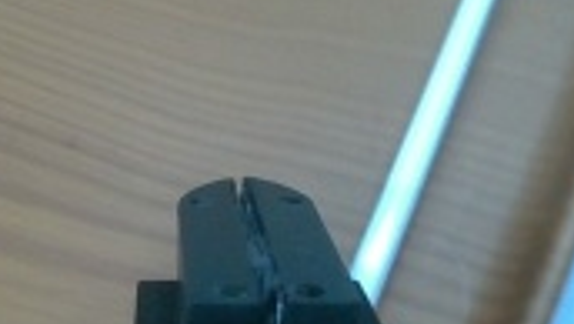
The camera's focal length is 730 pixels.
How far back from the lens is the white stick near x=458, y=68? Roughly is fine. 0.12 m
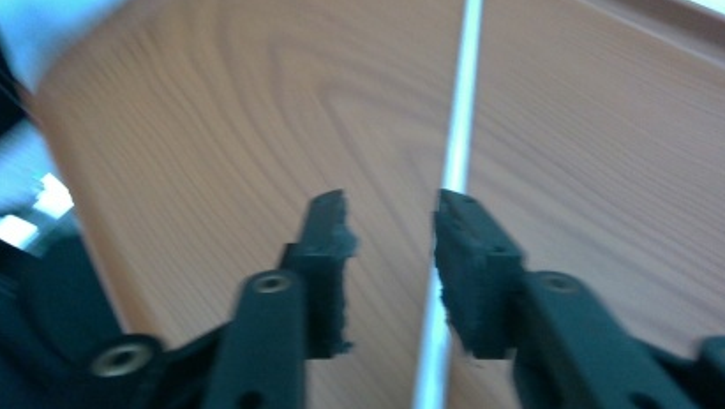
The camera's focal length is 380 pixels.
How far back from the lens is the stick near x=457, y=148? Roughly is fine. 0.17 m
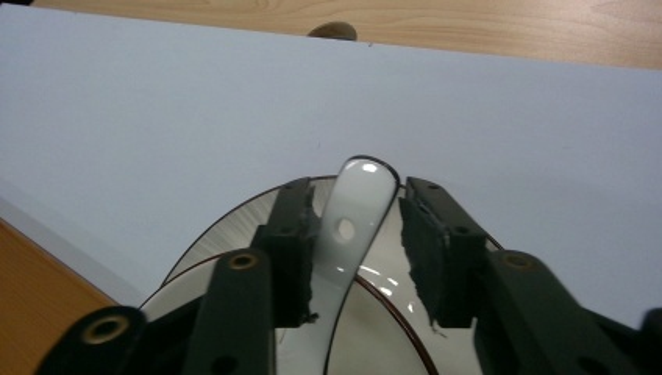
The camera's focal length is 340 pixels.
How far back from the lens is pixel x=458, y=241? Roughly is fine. 0.07 m
